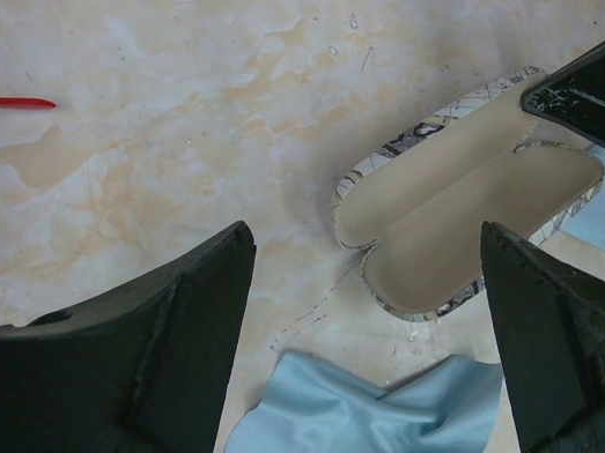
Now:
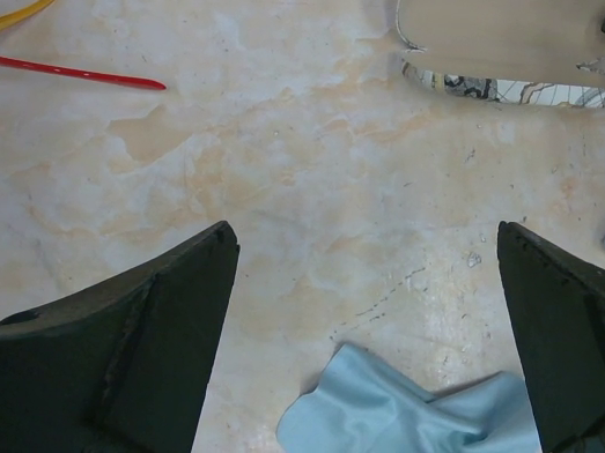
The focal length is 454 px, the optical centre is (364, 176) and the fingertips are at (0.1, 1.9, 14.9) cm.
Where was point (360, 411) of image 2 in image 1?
[311, 418]
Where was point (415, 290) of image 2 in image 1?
[356, 286]
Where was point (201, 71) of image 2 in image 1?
[97, 83]
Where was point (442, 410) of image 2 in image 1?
[395, 404]
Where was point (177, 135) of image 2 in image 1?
[77, 156]
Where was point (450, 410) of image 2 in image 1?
[403, 403]
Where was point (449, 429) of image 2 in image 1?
[404, 422]
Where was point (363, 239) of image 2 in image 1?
[295, 241]
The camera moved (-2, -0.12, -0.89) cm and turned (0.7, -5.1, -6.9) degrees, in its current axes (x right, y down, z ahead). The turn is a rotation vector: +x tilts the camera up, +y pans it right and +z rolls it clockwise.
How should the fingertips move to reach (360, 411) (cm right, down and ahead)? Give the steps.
In image 1: (311, 418)
Lens distortion: small
With the camera's turn undone = (311, 418) rotated by (-0.7, 5.1, 6.9) degrees = (322, 417)
Parallax in x = 322 - 360 = -38 px
Pixels from centre = 322 - 364 = -42 px
Depth = (focal length × move right - pixels from centre × move ahead) / parallax = (454 × (-2) - (-42) × (-0.89)) / (-38) = (-908 - 37.38) / (-38) = -945.38 / (-38) = 24.9 cm
Right of the camera = (x - centre x) × depth / focal length = (360 - 364) × 24.9 / 454 = -0.2 cm
Down from the camera = (y - centre y) × depth / focal length = (411 - 176) × 24.9 / 454 = 12.9 cm
Offset = (right, down, depth) - fingertips = (-0.2, 12.9, 24.9) - (0.1, 1.9, 14.9) = (-0.3, 11.0, 10.0) cm
Between the fingers? no
